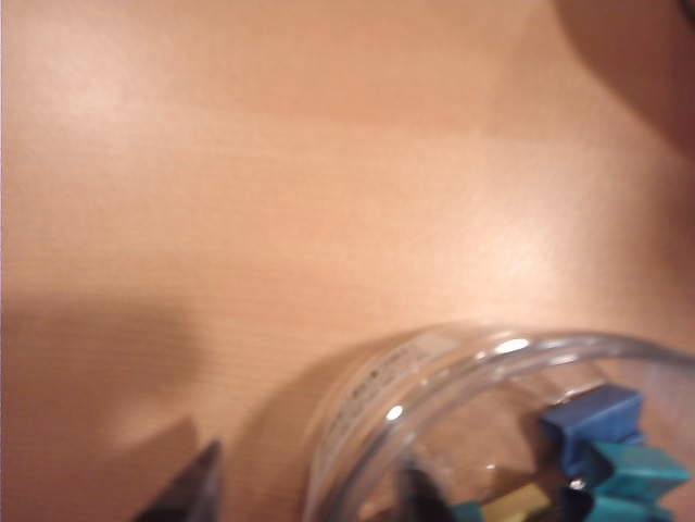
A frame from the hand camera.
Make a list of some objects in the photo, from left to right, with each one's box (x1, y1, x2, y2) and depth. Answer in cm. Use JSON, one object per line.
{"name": "clear plastic container", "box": [303, 325, 695, 522], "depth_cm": 14.3}
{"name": "blue binder clip", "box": [541, 385, 644, 476], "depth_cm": 13.6}
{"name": "teal binder clip", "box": [582, 442, 691, 502], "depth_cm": 12.5}

